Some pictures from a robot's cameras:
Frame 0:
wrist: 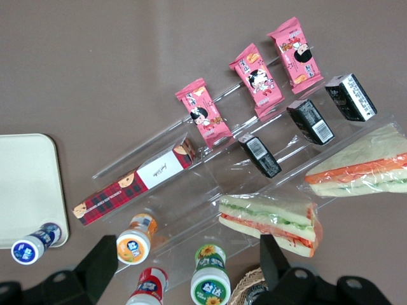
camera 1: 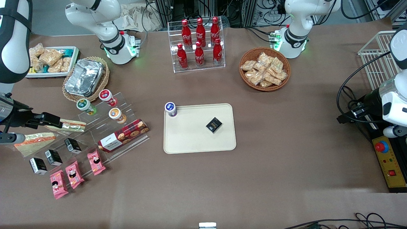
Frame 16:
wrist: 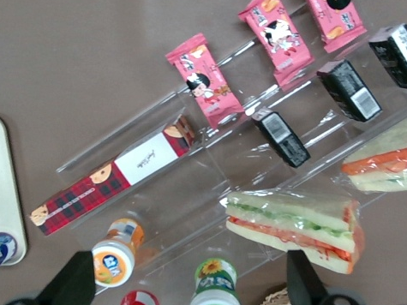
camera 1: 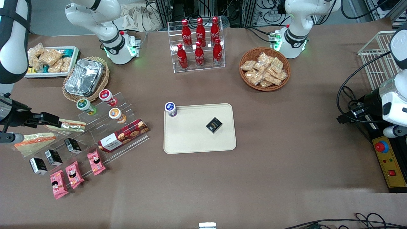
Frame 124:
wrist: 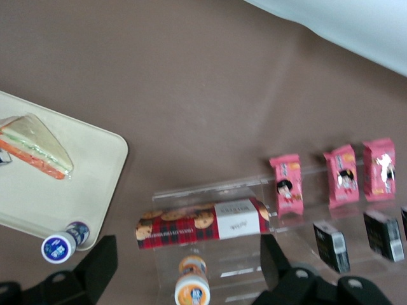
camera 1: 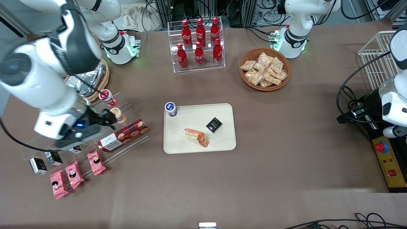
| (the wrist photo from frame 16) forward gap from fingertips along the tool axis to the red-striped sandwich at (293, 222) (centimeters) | 16.1 |
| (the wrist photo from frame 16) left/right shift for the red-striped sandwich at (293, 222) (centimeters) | 8.5 to the right |
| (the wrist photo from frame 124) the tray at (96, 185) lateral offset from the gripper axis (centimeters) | 23.1 to the left |
